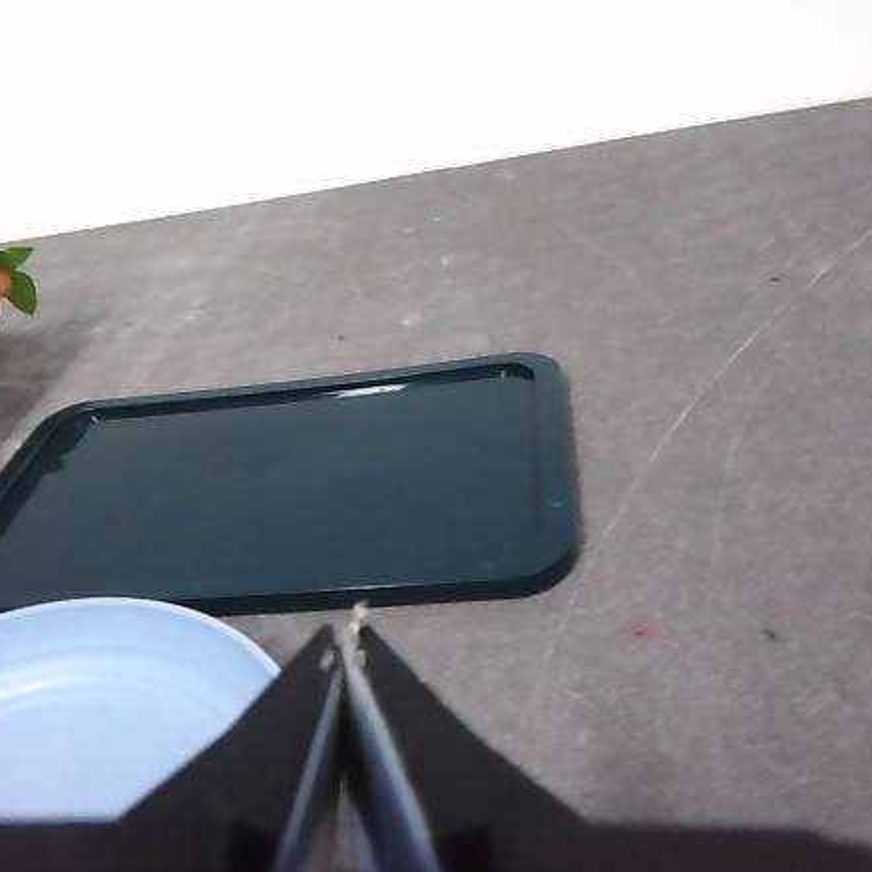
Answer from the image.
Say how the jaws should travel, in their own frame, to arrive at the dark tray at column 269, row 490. 1.3 inches left, 2.9 inches down and 9.9 inches forward
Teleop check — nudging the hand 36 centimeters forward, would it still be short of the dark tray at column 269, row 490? no
